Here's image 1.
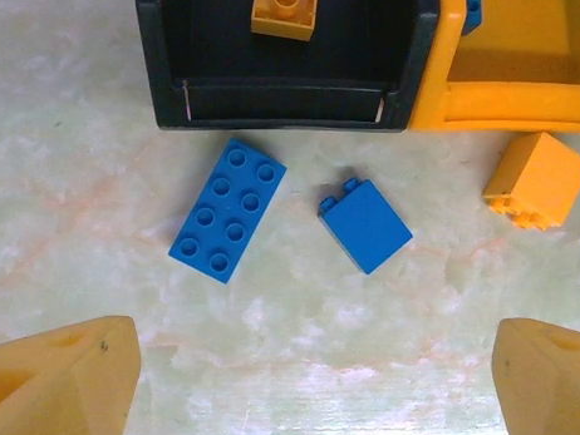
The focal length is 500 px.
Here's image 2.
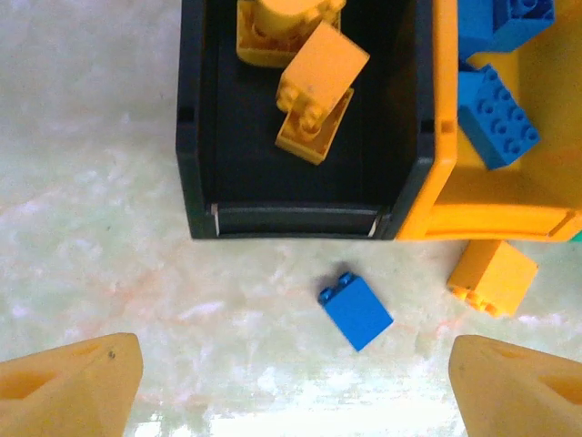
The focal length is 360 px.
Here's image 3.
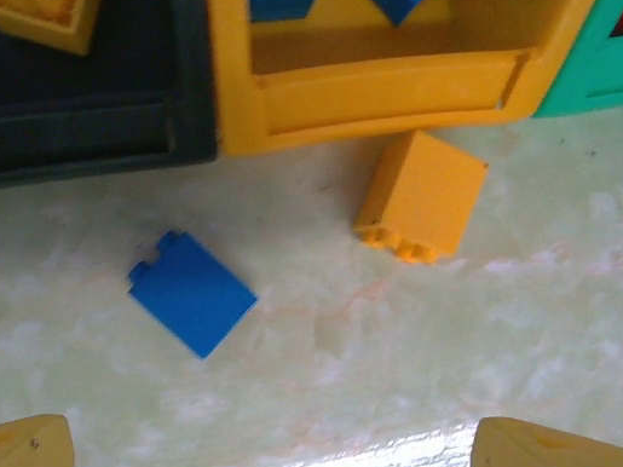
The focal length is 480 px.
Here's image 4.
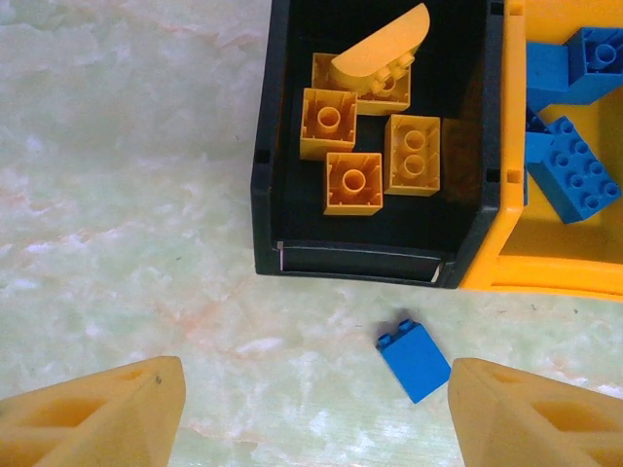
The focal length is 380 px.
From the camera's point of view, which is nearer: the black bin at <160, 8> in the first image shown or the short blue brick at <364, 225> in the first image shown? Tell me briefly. The black bin is nearer.
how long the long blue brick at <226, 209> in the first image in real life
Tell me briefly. Maybe 6.4cm.
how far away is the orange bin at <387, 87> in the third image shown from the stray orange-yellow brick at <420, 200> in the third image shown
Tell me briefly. I get 4.2cm.
